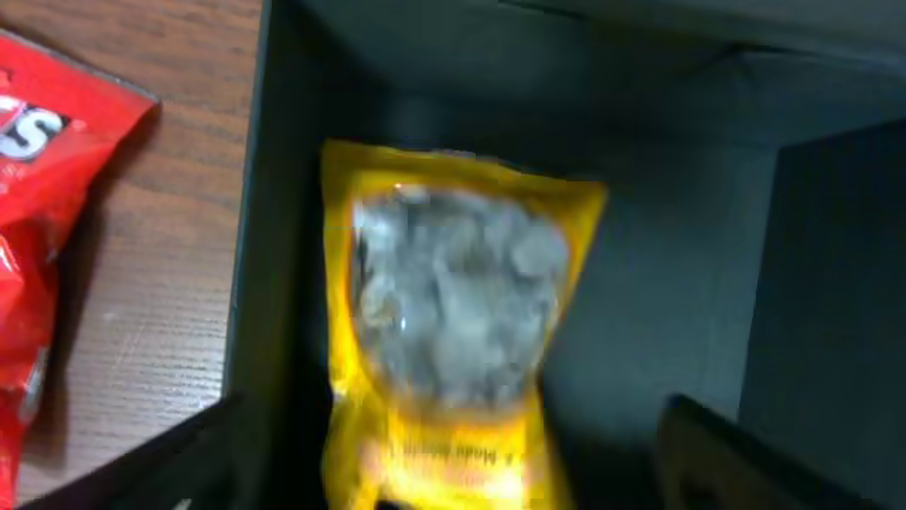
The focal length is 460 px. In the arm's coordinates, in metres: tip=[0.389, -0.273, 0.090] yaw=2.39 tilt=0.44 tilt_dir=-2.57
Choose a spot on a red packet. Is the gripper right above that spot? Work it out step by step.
Red packet: pixel (41, 213)
Going straight down, the gripper lands at: (433, 352)
Gap right in the picture ≈ -0.134 m
Gap up in the picture ≈ 0.044 m
Picture right, in the arm's axes = (cos(yaw), sin(yaw)) = (cos(2.39), sin(2.39)) = (-0.731, 0.683)
Picture up, in the arm's axes = (-sin(yaw), cos(yaw)) = (-0.683, -0.731)
Move = gap right × picture right + gap up × picture up = -0.134 × (-0.731, 0.683) + 0.044 × (-0.683, -0.731) = (0.068, -0.124) m
Target = tip + move = (0.389, -0.273) + (0.068, -0.124) = (0.457, -0.397) m
Distance to move = √(0.068² + (-0.124)²) = 0.141 m
Lined up (within 0.02 m)? 0.141 ≥ 0.02, so no
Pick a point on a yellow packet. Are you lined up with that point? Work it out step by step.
Yellow packet: pixel (453, 312)
Going straight down, the gripper lands at: (433, 352)
Gap right in the picture ≈ 0.006 m
Gap up in the picture ≈ 0.014 m
Picture right, in the arm's axes = (cos(yaw), sin(yaw)) = (cos(2.39), sin(2.39)) = (-0.731, 0.683)
Picture up, in the arm's axes = (-sin(yaw), cos(yaw)) = (-0.683, -0.731)
Move = gap right × picture right + gap up × picture up = 0.006 × (-0.731, 0.683) + 0.014 × (-0.683, -0.731) = (-0.014, -0.006) m
Target = tip + move = (0.389, -0.273) + (-0.014, -0.006) = (0.375, -0.279) m
Distance to move = √((-0.014)² + (-0.006)²) = 0.015 m
Lined up (within 0.02 m)? 0.015 < 0.02, so yes
